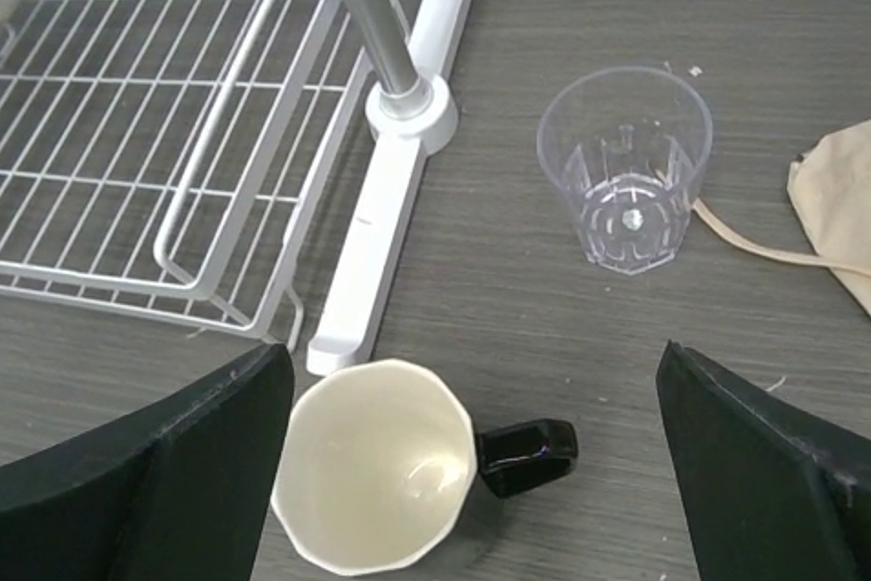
The cream mug lies roughly 23.1 centimetres from the fingertips.
